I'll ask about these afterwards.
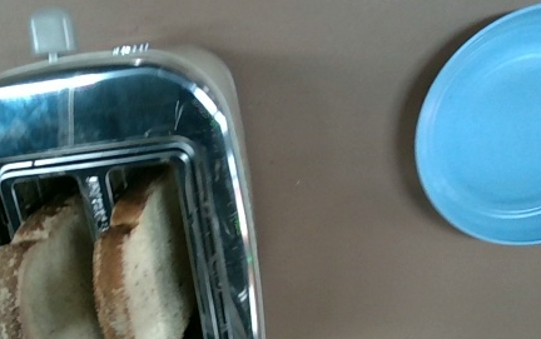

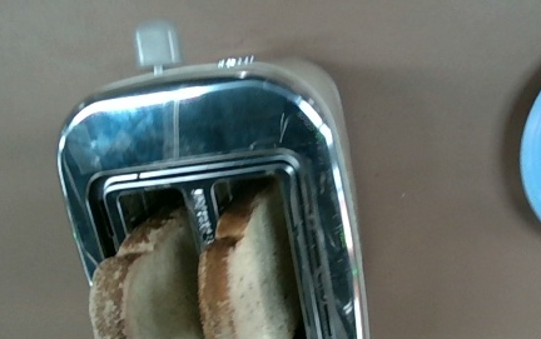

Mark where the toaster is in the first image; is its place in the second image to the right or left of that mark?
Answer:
right
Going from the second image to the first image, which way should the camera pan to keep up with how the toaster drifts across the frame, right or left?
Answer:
left
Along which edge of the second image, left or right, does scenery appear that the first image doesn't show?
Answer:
left
